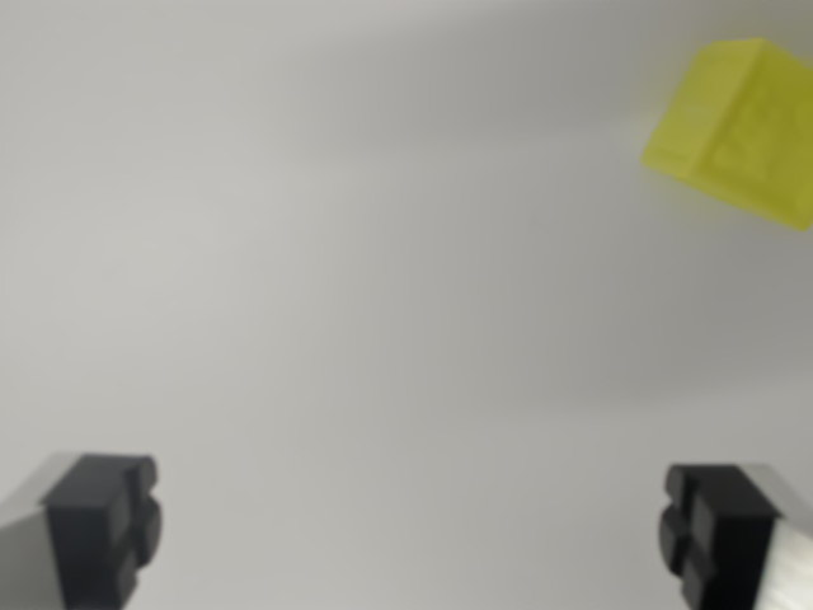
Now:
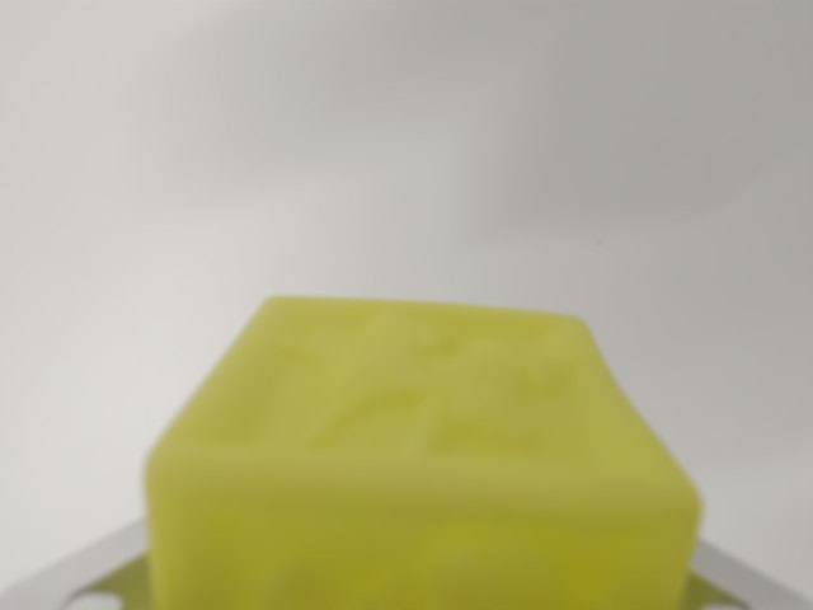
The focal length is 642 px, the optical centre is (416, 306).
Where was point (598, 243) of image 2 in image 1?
out of view
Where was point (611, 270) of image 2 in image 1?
out of view
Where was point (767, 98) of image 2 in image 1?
out of view
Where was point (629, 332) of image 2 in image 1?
out of view
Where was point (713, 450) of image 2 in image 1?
out of view
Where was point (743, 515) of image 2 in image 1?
out of view
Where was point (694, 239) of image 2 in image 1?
out of view
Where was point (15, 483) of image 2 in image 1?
[366, 157]
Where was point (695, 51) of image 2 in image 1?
out of view
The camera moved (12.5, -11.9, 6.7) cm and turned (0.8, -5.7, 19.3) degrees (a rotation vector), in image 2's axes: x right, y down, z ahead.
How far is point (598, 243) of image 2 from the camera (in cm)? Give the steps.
In image 1: out of view, so can't triangulate
Depth: about 20.3 cm
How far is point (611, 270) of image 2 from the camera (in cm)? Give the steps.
In image 1: out of view, so can't triangulate
Depth: about 20.5 cm
